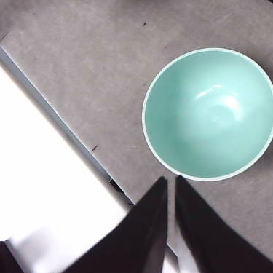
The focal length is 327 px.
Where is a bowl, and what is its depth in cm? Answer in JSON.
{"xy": [212, 113], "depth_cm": 33.7}
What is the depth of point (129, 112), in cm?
37.2
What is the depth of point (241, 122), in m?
0.32
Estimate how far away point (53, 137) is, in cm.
38.9
